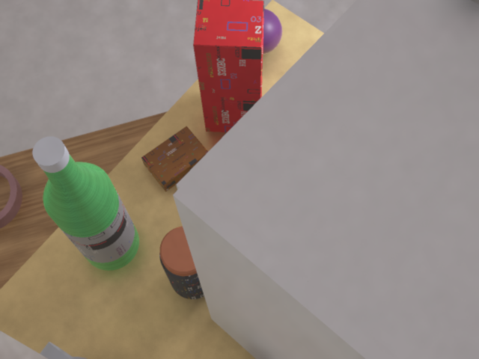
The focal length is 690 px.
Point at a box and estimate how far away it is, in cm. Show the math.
Location: (228, 59)
Opposite edges: (196, 65), (262, 66)
Size in pixels = sqrt((262 - 196)**2 + (66 - 65)**2) = 66 px
True size ~ 7.7 cm
Distance from the camera = focal length * true size / size in pixels = 690 * 7.7 / 66 = 80.5 cm
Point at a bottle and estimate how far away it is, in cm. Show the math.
Location: (86, 207)
Opposite edges: (57, 224), (109, 179)
Size in pixels = sqrt((109 - 57)**2 + (224 - 179)**2) = 69 px
True size ~ 7.3 cm
Distance from the camera = focal length * true size / size in pixels = 690 * 7.3 / 69 = 73.0 cm
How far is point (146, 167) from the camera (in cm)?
95.2
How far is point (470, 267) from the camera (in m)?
0.433
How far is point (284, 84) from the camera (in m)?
0.484
